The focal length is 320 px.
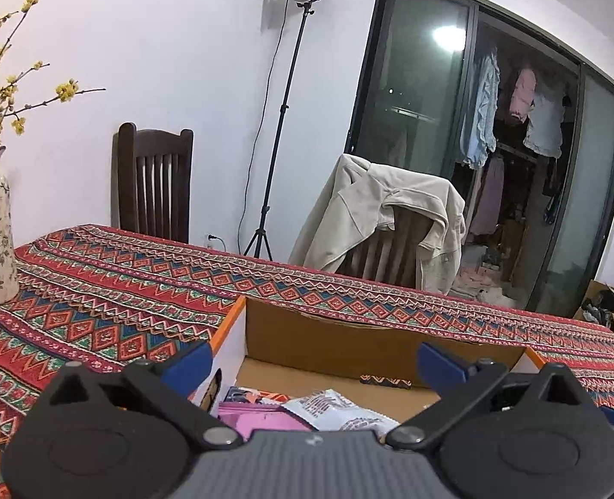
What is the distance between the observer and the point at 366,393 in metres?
0.295

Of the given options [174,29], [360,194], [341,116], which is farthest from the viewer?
[341,116]

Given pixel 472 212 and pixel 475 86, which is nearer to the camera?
pixel 475 86

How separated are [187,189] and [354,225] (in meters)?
0.580

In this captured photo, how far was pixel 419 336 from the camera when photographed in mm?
296

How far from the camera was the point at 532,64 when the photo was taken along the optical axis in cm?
191.8

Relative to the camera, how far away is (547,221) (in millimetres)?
2774

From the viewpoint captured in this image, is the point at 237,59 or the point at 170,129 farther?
the point at 237,59

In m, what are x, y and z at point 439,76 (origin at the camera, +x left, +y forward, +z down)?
(-0.827, 1.709, -1.108)

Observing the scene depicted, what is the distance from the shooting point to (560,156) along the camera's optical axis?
7.496 feet

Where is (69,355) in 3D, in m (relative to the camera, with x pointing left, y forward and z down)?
(0.233, 0.238, 0.100)

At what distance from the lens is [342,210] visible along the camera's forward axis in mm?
1075

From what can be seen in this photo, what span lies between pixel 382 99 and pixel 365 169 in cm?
98.9

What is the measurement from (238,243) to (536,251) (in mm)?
3093

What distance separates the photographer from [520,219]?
10.793 ft

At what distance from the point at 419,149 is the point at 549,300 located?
5.620ft

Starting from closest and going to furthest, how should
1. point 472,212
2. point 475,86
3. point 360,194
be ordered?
point 360,194, point 475,86, point 472,212

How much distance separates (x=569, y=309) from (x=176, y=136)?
304.5cm

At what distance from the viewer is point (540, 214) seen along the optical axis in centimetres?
300.3

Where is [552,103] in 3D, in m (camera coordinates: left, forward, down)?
(-2.276, 2.124, -1.409)

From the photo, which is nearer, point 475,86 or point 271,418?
point 271,418

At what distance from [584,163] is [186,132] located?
2.614m

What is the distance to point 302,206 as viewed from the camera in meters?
1.794
